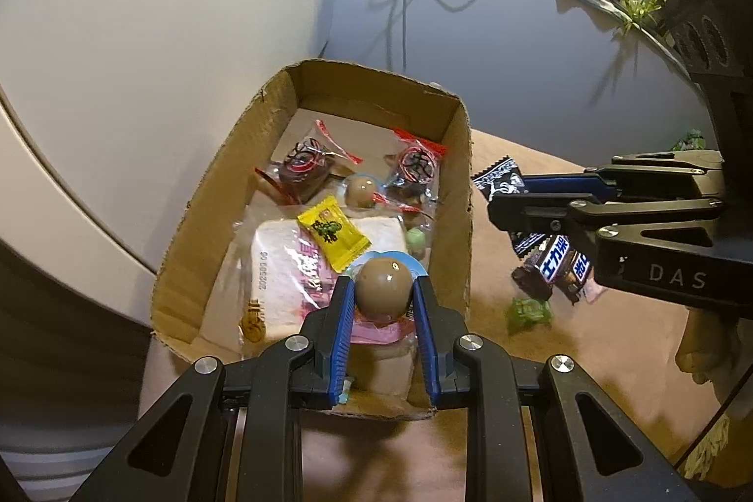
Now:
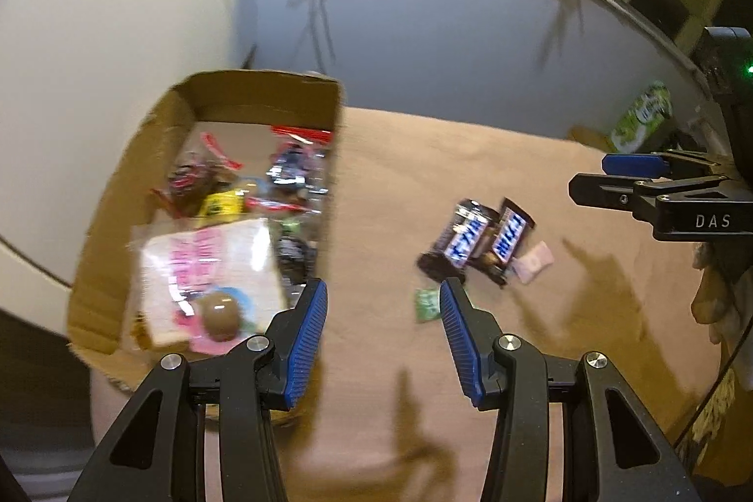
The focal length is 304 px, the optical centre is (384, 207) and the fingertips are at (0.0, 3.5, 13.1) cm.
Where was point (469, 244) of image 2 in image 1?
[557, 263]
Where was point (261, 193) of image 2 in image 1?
[381, 192]
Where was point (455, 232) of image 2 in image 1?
[545, 250]
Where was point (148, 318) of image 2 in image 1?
[262, 309]
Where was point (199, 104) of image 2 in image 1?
[306, 90]
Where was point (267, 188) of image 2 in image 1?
[384, 188]
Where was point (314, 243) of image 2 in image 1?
[428, 249]
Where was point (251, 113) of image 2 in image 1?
[358, 109]
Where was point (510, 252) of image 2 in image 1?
[585, 273]
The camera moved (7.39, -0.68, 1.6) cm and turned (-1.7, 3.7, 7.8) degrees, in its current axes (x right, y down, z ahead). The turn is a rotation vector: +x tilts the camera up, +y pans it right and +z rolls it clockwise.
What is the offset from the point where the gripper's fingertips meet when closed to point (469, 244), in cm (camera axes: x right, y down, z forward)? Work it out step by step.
Match in image 1: (557, 263)
Lens distortion: too large to triangulate
Depth: about 22.6 cm
Right of the camera: about 6.6 cm
Down from the camera: about 2.9 cm
From the fingertips = (right, down, depth) - fingertips = (6.6, 2.9, 22.6) - (0.0, 3.5, 13.1) = (6.6, -0.6, 9.5) cm
Between the fingers? no
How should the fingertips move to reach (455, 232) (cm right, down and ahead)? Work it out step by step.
Match in image 1: (545, 250)
Lens distortion: too large to triangulate
Depth: about 23.3 cm
Right of the camera = (x - centre x) * depth / focal length = (455 - 384) * 23.3 / 304 = 5.4 cm
Down from the camera = (y - centre y) * depth / focal length = (232 - 207) * 23.3 / 304 = 1.9 cm
From the fingertips = (right, down, depth) - fingertips = (5.4, 1.9, 23.3) - (0.0, 3.5, 13.1) = (5.4, -1.6, 10.2) cm
Between the fingers? no
